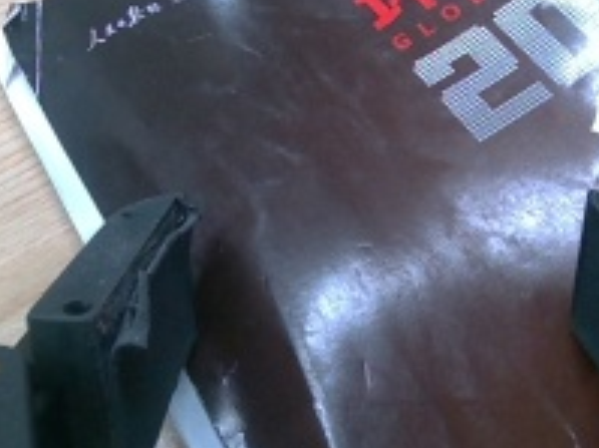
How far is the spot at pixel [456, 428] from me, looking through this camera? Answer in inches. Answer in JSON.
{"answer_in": 4.0}

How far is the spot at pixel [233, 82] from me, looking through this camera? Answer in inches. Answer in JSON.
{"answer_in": 5.1}

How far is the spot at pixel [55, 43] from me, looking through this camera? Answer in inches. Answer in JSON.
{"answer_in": 5.5}

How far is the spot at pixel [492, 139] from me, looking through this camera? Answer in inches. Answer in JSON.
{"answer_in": 4.7}

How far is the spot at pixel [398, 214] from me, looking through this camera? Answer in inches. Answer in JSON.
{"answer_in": 4.5}

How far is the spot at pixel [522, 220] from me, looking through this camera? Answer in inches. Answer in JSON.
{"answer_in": 4.4}

